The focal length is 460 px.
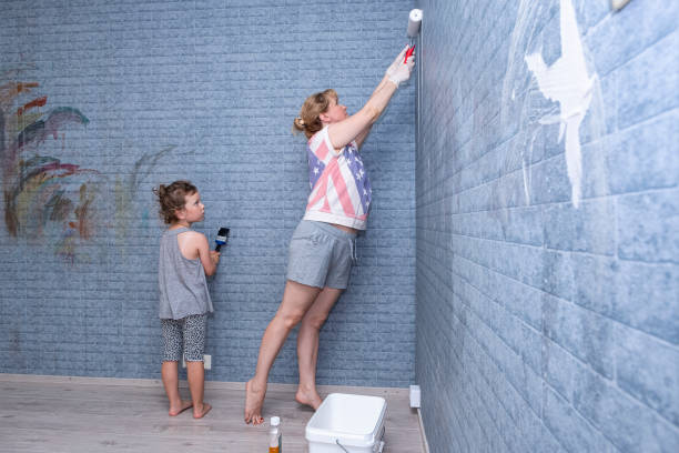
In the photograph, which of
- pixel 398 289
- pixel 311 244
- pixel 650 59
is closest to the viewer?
pixel 650 59

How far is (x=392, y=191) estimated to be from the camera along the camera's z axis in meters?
2.37

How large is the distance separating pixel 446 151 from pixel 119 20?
86.2 inches

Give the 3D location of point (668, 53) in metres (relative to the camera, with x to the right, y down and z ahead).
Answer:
(0.23, -0.12, 0.31)

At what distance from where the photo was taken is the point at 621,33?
1.21 ft

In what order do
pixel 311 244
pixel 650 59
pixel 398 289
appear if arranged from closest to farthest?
1. pixel 650 59
2. pixel 311 244
3. pixel 398 289

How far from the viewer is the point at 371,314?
238cm

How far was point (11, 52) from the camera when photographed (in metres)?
2.61

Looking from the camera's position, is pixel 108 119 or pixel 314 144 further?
pixel 108 119

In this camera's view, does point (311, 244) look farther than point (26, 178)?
No

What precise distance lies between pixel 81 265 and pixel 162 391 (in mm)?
836

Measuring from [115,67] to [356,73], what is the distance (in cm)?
134

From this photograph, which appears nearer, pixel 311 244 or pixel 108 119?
pixel 311 244

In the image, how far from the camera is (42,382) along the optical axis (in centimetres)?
258

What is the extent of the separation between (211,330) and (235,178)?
2.71ft

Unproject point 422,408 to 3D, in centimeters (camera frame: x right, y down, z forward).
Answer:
(35, 77, 194)

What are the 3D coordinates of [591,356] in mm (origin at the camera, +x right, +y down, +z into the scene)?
(230, 119, 418)

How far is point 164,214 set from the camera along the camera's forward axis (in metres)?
2.23

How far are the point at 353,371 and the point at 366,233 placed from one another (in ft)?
2.37

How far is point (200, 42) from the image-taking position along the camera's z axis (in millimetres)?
2488

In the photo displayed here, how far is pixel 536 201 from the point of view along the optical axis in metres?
0.56

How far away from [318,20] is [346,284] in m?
1.38

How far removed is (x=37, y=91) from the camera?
8.52ft
